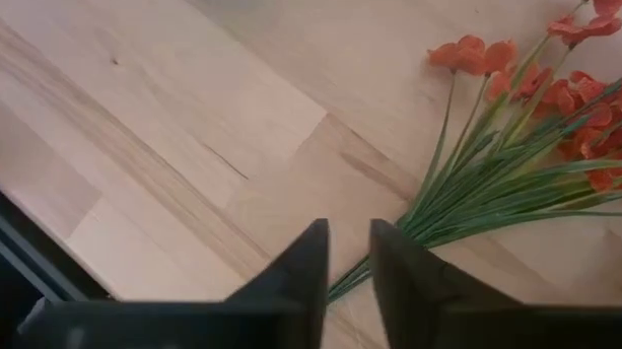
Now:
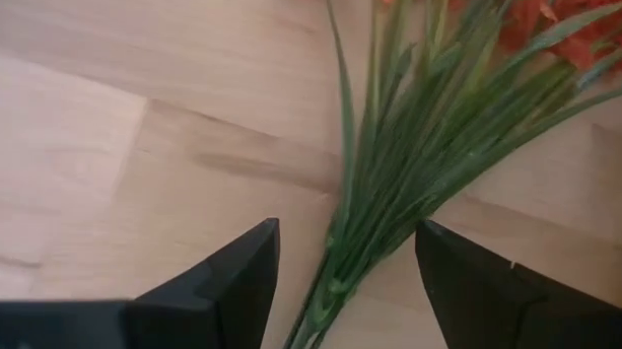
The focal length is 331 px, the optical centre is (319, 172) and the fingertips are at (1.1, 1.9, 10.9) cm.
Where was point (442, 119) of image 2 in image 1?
[486, 188]
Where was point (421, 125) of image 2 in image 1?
[477, 184]
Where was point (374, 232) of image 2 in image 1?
[420, 234]
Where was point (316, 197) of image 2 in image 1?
[397, 200]
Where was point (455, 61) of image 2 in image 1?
[511, 157]
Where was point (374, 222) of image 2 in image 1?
[423, 229]
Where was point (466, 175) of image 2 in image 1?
[489, 224]
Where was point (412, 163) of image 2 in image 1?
[459, 204]
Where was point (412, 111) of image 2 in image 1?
[474, 175]
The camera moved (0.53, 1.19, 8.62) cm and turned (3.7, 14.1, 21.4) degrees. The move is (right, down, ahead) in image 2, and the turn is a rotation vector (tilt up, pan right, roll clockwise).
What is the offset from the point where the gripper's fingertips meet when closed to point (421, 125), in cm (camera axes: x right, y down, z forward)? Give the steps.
Same point in image 1: (477, 184)
Lens distortion: small
Corrected for the turn = (477, 184) rotated by (-3.7, -14.1, -21.4) degrees = (385, 164)
Parallax in y = 164 − 125 = 39 px
Pixels from centre = 164 − 172 = -8 px
Depth = (focal length × move down − pixels from centre × move ahead) / parallax = (331 × 1.19 − (-8) × 8.62) / 39 = (393.89 − (-68.96)) / 39 = 462.85 / 39 = 11.9 cm
Right of the camera = (x − centre x) × depth / focal length = (421 − 319) × 11.9 / 331 = 3.7 cm
Down from the camera = (y − centre y) × depth / focal length = (125 − 172) × 11.9 / 331 = -1.7 cm
Offset = (right, down, depth) − fingertips = (3.7, -1.7, 11.9) − (1.1, 1.9, 10.9) = (2.6, -3.6, 1.0) cm
If I closed now, would that point be between the fingertips? no
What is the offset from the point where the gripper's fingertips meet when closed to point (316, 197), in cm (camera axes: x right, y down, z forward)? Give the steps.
Same point in image 1: (397, 200)
Lens distortion: small
Corrected for the turn = (397, 200) rotated by (-3.7, -14.1, -21.4) degrees = (325, 205)
Parallax in x = 325 − 316 = 9 px, too small to triangulate
Estimated depth ≈ 12.2 cm
Right of the camera = (x − centre x) × depth / focal length = (316 − 319) × 12.2 / 331 = -0.1 cm
Down from the camera = (y − centre y) × depth / focal length = (197 − 172) × 12.2 / 331 = 0.9 cm
Offset = (right, down, depth) − fingertips = (-0.1, 0.9, 12.2) − (1.1, 1.9, 10.9) = (-1.2, -1.0, 1.3) cm
If I closed now, would that point be between the fingertips? no
